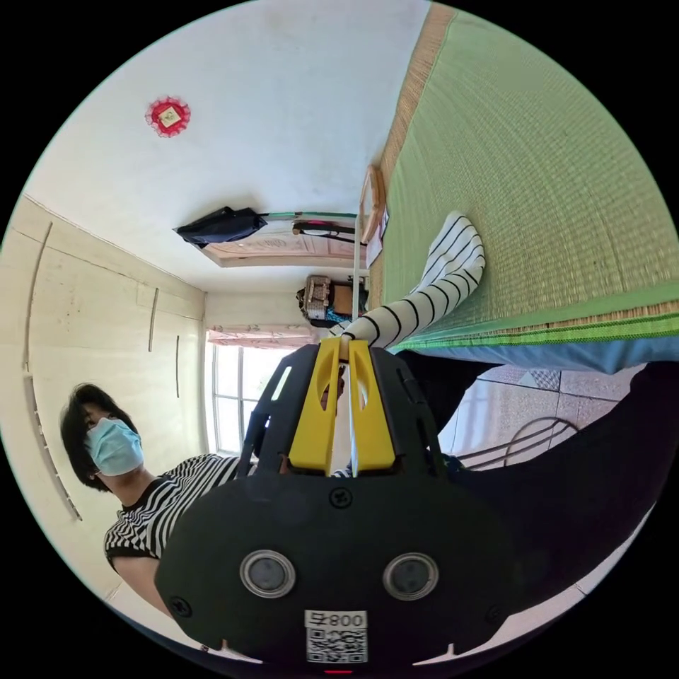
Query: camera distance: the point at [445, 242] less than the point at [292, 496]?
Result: no
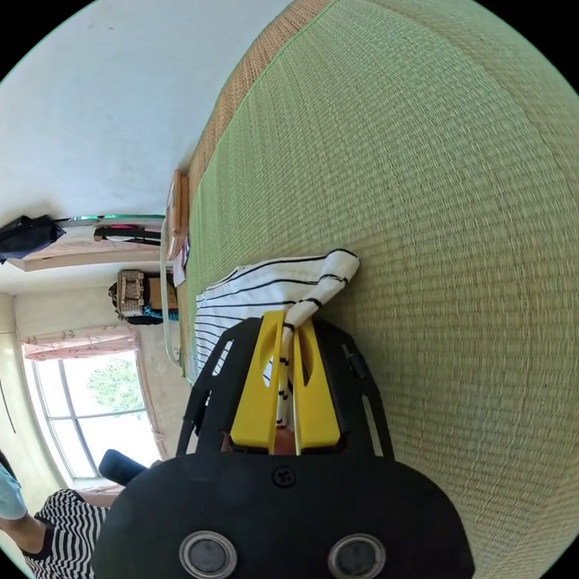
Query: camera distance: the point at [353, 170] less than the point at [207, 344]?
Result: yes
